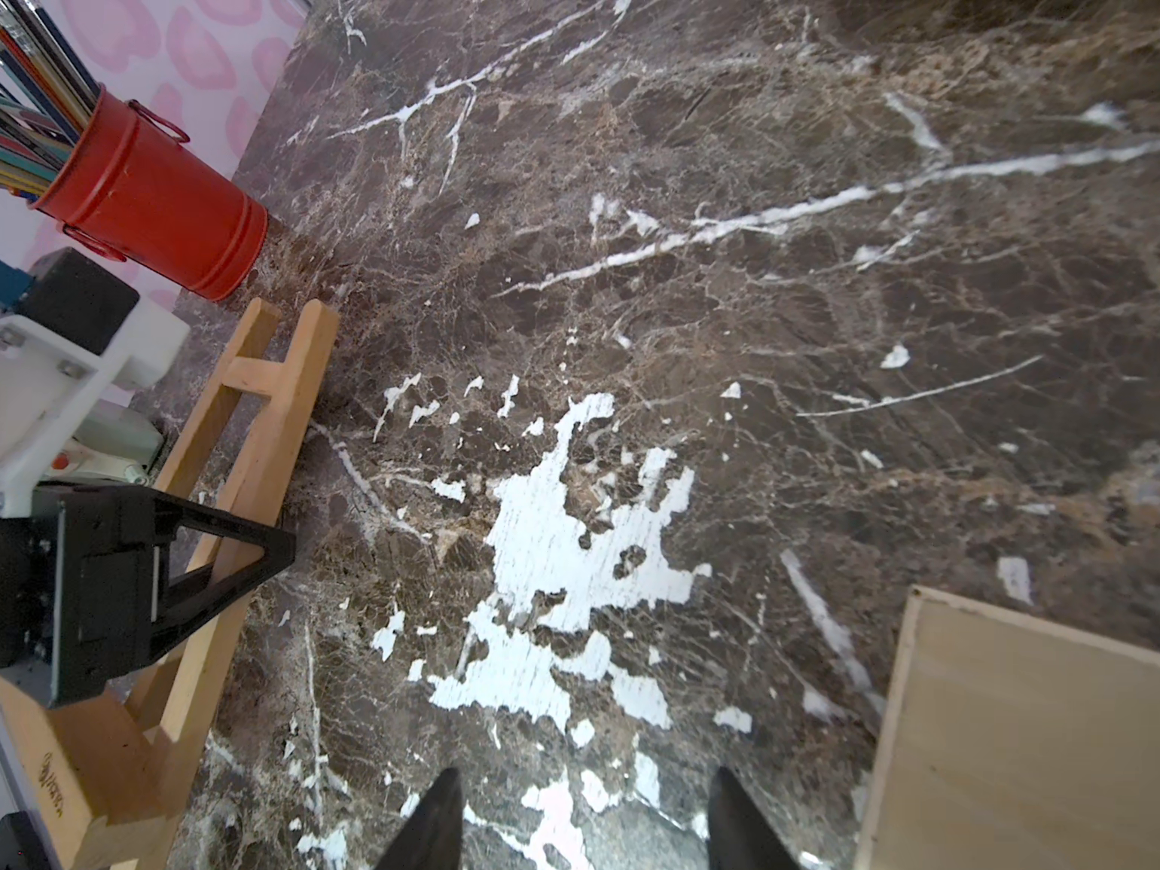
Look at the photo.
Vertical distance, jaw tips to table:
8.2 centimetres
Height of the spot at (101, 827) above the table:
7.4 centimetres
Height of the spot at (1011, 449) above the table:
0.0 centimetres
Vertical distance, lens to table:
17.8 centimetres
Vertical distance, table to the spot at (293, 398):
3.4 centimetres
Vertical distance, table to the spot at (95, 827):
7.6 centimetres
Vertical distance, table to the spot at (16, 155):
13.2 centimetres
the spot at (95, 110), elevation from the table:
11.5 centimetres
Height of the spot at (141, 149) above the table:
8.9 centimetres
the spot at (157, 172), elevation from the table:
7.6 centimetres
